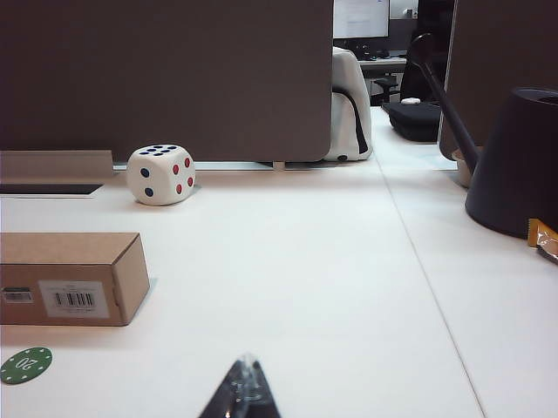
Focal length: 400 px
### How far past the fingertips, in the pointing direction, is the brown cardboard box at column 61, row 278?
20cm

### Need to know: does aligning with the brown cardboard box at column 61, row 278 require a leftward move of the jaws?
Yes

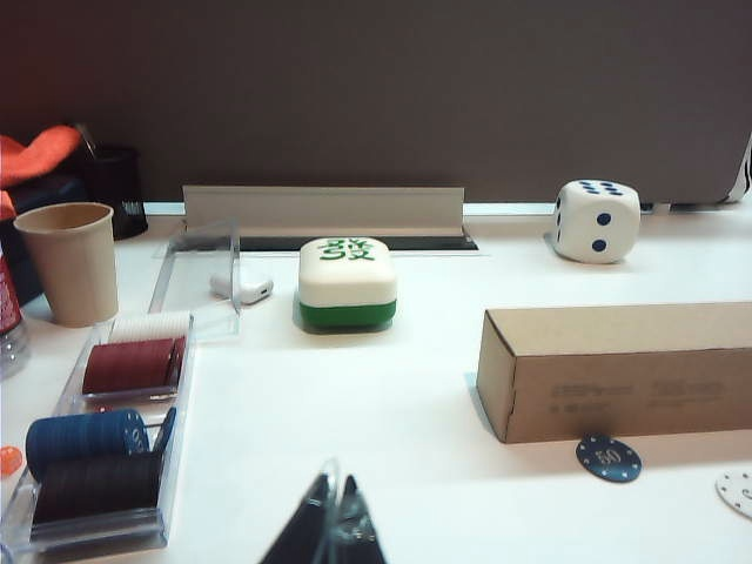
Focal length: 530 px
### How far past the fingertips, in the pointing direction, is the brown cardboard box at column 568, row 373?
20cm

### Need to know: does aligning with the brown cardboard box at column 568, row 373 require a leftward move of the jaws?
No

